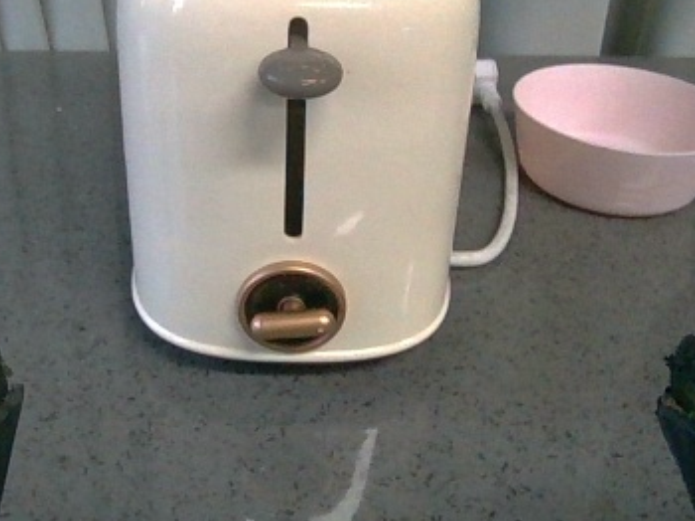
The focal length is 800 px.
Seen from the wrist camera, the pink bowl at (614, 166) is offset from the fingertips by 17.1 centimeters right.
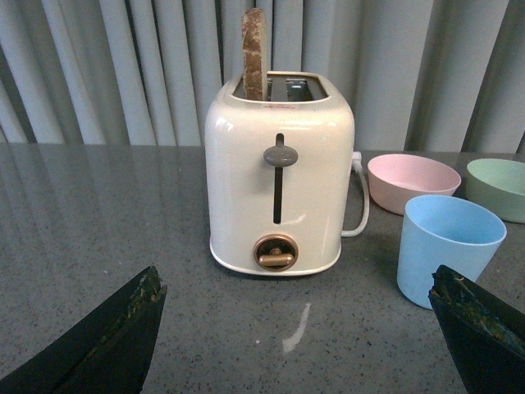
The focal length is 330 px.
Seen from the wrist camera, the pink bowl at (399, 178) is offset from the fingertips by 19.8 centimeters right.
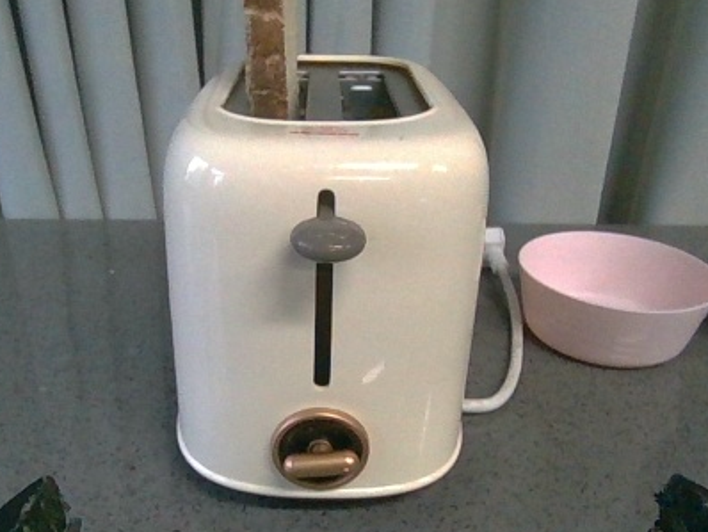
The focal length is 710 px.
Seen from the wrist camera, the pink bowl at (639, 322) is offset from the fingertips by 18.5 centimeters right.
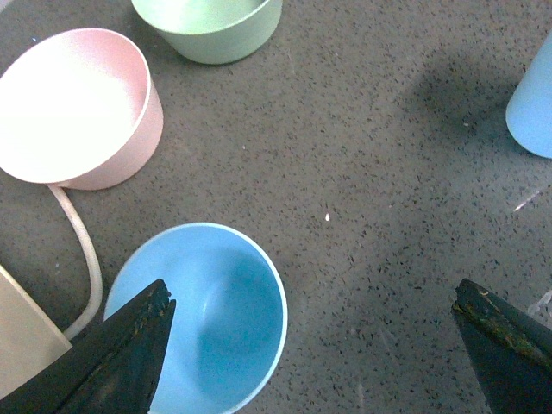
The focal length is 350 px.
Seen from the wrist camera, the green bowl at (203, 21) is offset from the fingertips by 6.8 centimeters left.
